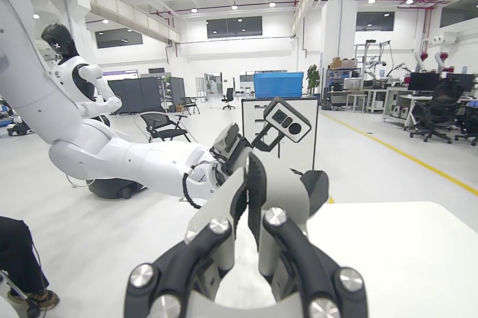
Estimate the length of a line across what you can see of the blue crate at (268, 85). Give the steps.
Actual span: about 44.8 cm
Opposite edges: (254, 85), (302, 84)
Span in the image = sqrt((302 - 254)^2 + (85 - 84)^2) = 48 px
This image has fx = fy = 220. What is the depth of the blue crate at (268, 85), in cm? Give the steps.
Distance from the camera = focal length * actual span / span in the image = 220 * 44.8 / 48 = 205.3 cm
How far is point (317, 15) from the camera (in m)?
6.050
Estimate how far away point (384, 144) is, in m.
3.417
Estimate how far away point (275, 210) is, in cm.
8.9
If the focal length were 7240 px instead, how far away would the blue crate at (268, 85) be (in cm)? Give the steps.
Distance from the camera = focal length * actual span / span in the image = 7240 * 44.8 / 48 = 6757.3 cm
